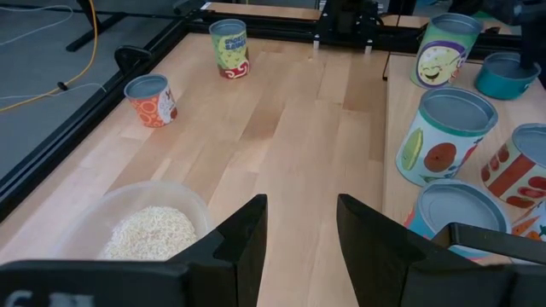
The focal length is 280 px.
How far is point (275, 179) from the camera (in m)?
0.368
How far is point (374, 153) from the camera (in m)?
0.389
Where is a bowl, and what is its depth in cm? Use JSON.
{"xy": [84, 240], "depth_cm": 28.3}
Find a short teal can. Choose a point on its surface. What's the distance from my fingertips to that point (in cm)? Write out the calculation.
Where the fingertips would meet: at (301, 204), depth ≈ 11.0 cm
Short teal can: at (503, 81), depth ≈ 37.1 cm
Ahead = object depth - fingertip depth = 37.1 - 11.0 = 26.1 cm
Right of the fingertips ≈ 30.0 cm
Down from the fingertips ≈ -12.0 cm
Distance = sqrt(ahead^2 + right^2 + down^2) = sqrt(26.1^2 + 30.0^2 + (-12.0)^2) = 41.5 cm
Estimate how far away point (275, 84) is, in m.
0.505
